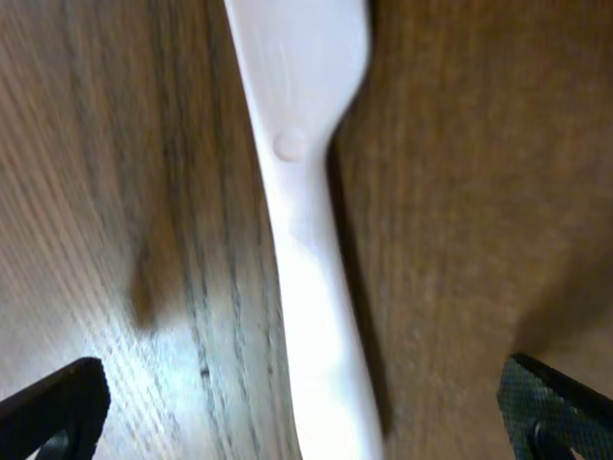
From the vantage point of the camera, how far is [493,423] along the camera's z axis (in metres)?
0.112

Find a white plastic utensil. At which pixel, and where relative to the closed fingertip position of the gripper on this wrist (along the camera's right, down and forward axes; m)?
[312, 256], offset (0.002, -0.028, -0.005)

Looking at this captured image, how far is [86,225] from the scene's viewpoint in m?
0.093

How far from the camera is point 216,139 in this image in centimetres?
8.2

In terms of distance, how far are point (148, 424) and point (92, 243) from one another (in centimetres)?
6.0

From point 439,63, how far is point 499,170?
0.024 m

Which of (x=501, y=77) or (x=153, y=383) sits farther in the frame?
(x=153, y=383)

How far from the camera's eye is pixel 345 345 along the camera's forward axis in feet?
0.326

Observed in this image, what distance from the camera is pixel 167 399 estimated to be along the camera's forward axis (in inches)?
4.54

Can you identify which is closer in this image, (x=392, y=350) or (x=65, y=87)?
(x=65, y=87)

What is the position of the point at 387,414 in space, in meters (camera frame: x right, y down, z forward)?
(0.022, 0.050, 0.113)

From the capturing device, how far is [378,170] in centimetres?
8.3

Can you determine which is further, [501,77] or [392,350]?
[392,350]

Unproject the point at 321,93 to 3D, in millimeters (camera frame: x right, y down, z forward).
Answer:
(3, -25, 76)

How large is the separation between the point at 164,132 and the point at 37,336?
2.69 inches

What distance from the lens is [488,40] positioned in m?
0.072

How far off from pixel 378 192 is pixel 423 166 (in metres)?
0.010

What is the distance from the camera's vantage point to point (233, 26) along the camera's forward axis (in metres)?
0.073
